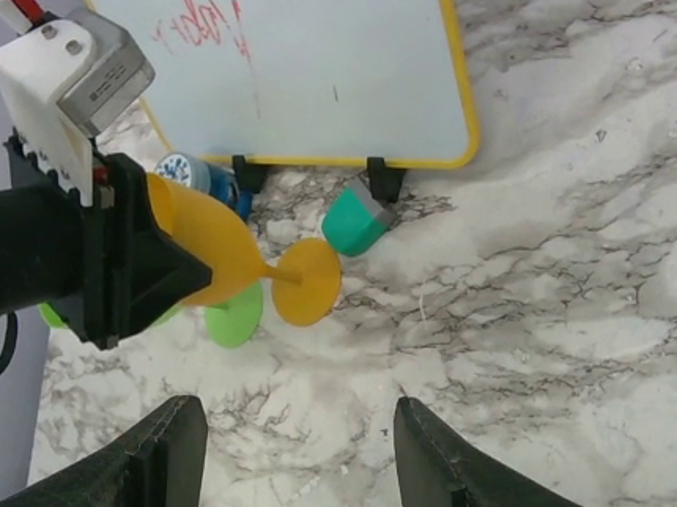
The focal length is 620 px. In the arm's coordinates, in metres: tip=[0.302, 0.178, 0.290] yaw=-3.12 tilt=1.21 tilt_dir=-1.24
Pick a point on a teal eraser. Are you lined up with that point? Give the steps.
Teal eraser: pixel (355, 222)
Where the gripper would land if lowered vertically: (608, 448)
Error right in the picture ≈ -0.154 m
Error up in the picture ≈ 0.172 m
Picture right, in the arm's axes = (cos(yaw), sin(yaw)) = (cos(-3.12), sin(-3.12)) = (-1.000, -0.022)
Picture up, in the arm's axes = (-sin(yaw), cos(yaw)) = (0.022, -1.000)
Move = error right × picture right + error up × picture up = -0.154 × (-1.000, -0.022) + 0.172 × (0.022, -1.000) = (0.158, -0.169) m
Target = tip + move = (0.302, 0.178) + (0.158, -0.169) = (0.460, 0.009) m
Length of the move = √(0.158² + (-0.169)²) = 0.231 m
Lined up (within 0.02 m)? 0.231 ≥ 0.02, so no
